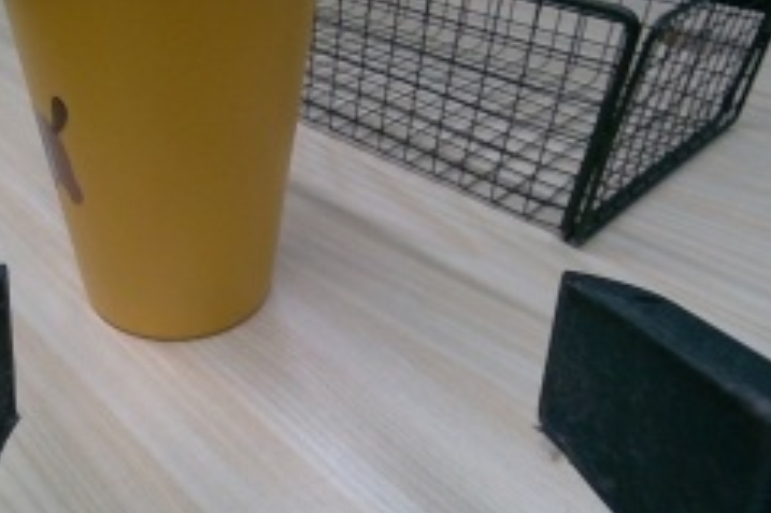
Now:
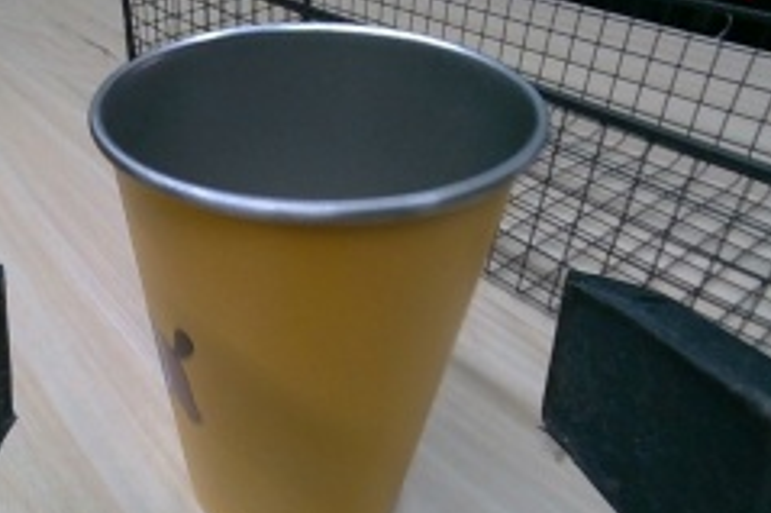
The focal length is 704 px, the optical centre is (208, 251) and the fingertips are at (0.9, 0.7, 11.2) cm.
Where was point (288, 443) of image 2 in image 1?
[159, 202]
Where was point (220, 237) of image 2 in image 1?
out of view
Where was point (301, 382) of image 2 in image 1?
[162, 129]
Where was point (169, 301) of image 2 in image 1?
[43, 69]
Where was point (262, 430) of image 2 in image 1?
[135, 191]
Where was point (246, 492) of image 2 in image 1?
[130, 268]
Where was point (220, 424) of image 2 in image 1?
[99, 194]
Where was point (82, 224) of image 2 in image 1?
out of view
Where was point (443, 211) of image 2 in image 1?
out of view
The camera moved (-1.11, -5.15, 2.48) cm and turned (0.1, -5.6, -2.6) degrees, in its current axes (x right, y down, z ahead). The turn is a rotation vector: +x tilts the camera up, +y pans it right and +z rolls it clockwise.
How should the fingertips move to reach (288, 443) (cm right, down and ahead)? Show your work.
Same point in image 1: (159, 202)
Lens distortion: small
Corrected for the turn = (159, 202) rotated by (-0.1, 5.6, 2.6) degrees = (230, 203)
Shift in y = 203 - 443 = -240 px
Pixels from centre = 203 - 251 = -48 px
Depth = (focal length · move down - pixels from centre · move ahead) / shift = (704 · (-5.15) - (-48) · 2.48) / (-240) = (-3625.6 - (-119.04)) / (-240) = -3506.56 / (-240) = 14.6 cm
Right of the camera = (x - centre x) · depth / focal length = (288 - 208) · 14.6 / 704 = 1.7 cm
Down from the camera = (y - centre y) · depth / focal length = (443 - 251) · 14.6 / 704 = 4.0 cm
From the fingertips = (right, down, depth) - fingertips = (1.7, 4.0, 14.6) - (0.9, 0.7, 11.2) = (0.8, 3.3, 3.4) cm
Between the fingers? no
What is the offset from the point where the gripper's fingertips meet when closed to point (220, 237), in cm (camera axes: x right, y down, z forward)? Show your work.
Same point in image 1: out of view, so can't triangulate
Depth ≈ 11.4 cm
Right of the camera = (x - centre x) · depth / focal length = (220 - 208) · 11.4 / 704 = 0.2 cm
Down from the camera = (y - centre y) · depth / focal length = (237 - 251) · 11.4 / 704 = -0.2 cm
From the fingertips = (right, down, depth) - fingertips = (0.2, -0.2, 11.4) - (0.9, 0.7, 11.2) = (-0.7, -0.9, 0.2) cm
Between the fingers? yes
